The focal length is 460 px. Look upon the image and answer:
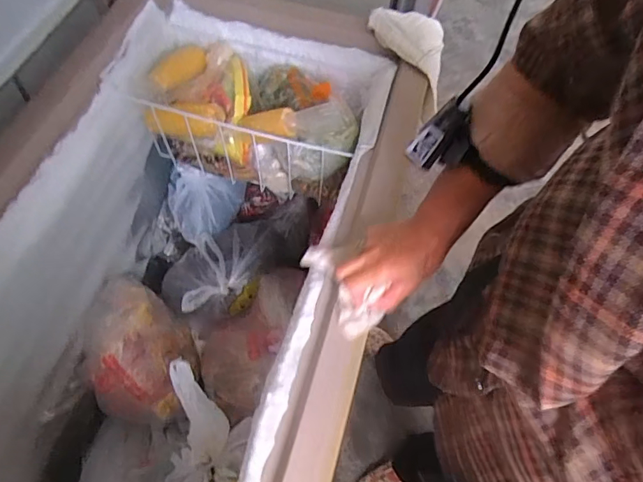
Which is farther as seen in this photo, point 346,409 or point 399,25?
point 399,25

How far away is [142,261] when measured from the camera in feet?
3.055

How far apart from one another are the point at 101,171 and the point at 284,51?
0.347 meters

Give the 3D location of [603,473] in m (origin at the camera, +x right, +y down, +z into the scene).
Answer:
(0.126, 0.104, 0.206)

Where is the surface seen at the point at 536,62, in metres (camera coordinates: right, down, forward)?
(0.169, -0.141, 0.363)

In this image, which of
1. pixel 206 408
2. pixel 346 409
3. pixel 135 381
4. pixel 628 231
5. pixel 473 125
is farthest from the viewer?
pixel 135 381

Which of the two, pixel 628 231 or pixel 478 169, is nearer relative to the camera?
pixel 628 231

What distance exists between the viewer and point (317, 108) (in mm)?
660

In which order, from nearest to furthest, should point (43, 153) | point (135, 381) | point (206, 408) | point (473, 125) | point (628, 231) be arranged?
point (628, 231), point (473, 125), point (43, 153), point (206, 408), point (135, 381)

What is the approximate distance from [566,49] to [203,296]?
27.11 inches

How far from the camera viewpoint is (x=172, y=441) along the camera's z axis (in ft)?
2.499

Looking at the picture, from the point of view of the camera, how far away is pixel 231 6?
2.438 feet

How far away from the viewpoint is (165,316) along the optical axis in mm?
838

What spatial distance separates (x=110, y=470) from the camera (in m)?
0.742

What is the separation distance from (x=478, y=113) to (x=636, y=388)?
28.3 centimetres

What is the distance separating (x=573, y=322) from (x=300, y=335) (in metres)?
0.353

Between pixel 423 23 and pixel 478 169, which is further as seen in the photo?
pixel 423 23

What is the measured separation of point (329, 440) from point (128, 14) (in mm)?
700

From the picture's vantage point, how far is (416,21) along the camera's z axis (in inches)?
27.57

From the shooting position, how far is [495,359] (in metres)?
0.248

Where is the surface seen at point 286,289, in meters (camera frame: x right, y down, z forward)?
(-0.069, 0.096, 0.904)

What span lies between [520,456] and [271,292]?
630 millimetres

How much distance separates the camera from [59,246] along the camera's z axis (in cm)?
65.8
